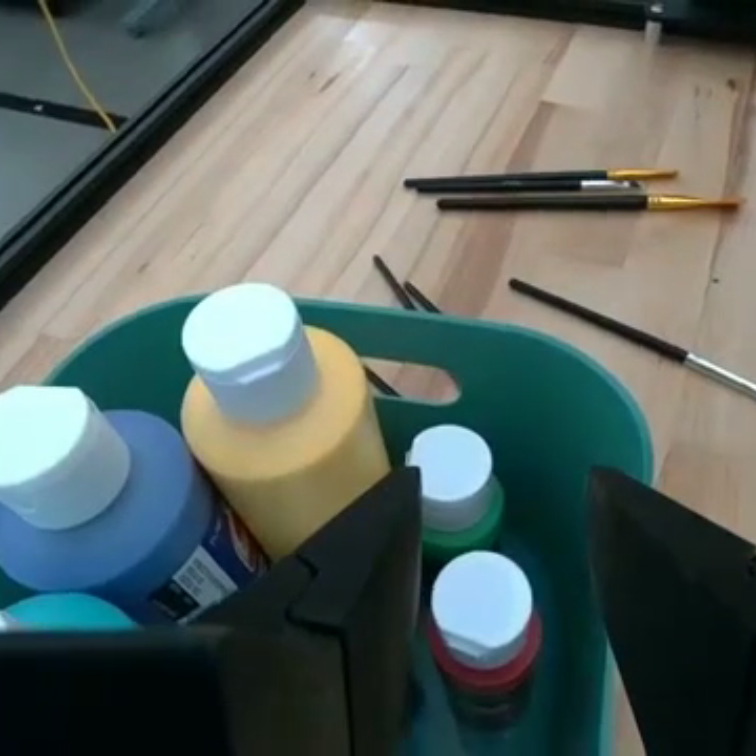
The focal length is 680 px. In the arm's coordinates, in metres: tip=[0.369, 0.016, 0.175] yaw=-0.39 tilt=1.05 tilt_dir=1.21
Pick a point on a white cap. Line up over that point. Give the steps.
White cap: at (45, 452)
Spot straight below the gripper: (501, 680)
Offset right in the picture ≈ -0.094 m
Offset up in the picture ≈ 0.023 m
Picture right, in the arm's axes = (cos(yaw), sin(yaw)) = (cos(-0.39), sin(-0.39)) = (0.925, -0.380)
Picture up, in the arm's axes = (-sin(yaw), cos(yaw)) = (0.380, 0.925)
Move = offset right · picture right + offset up · picture up = -0.094 · (0.925, -0.380) + 0.023 · (0.380, 0.925) = (-0.078, 0.057) m
Goal = tip + move = (0.369, 0.016) + (-0.078, 0.057) = (0.291, 0.073) m
Length of the move = √((-0.078)² + 0.057²) = 0.097 m
Already lined up (within 0.02 m)? 0.097 ≥ 0.02, so no
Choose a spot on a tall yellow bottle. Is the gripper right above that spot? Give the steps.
Tall yellow bottle: at (282, 433)
Spot straight below the gripper: (501, 680)
Offset right in the picture ≈ -0.052 m
Offset up in the picture ≈ 0.042 m
Picture right, in the arm's axes = (cos(yaw), sin(yaw)) = (cos(-0.39), sin(-0.39)) = (0.925, -0.380)
Picture up, in the arm's axes = (-sin(yaw), cos(yaw)) = (0.380, 0.925)
Move = offset right · picture right + offset up · picture up = -0.052 · (0.925, -0.380) + 0.042 · (0.380, 0.925) = (-0.032, 0.059) m
Goal = tip + move = (0.369, 0.016) + (-0.032, 0.059) = (0.337, 0.075) m
Length of the move = √((-0.032)² + 0.059²) = 0.067 m
Lined up (within 0.02 m)? 0.067 ≥ 0.02, so no
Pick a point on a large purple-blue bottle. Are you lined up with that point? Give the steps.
Large purple-blue bottle: at (114, 528)
Spot straight below the gripper: (501, 680)
Offset right in the picture ≈ -0.089 m
Offset up in the picture ≈ 0.019 m
Picture right, in the arm's axes = (cos(yaw), sin(yaw)) = (cos(-0.39), sin(-0.39)) = (0.925, -0.380)
Picture up, in the arm's axes = (-sin(yaw), cos(yaw)) = (0.380, 0.925)
Move = offset right · picture right + offset up · picture up = -0.089 · (0.925, -0.380) + 0.019 · (0.380, 0.925) = (-0.075, 0.051) m
Goal = tip + move = (0.369, 0.016) + (-0.075, 0.051) = (0.294, 0.067) m
Length of the move = √((-0.075)² + 0.051²) = 0.091 m
Lined up (within 0.02 m)? 0.091 ≥ 0.02, so no
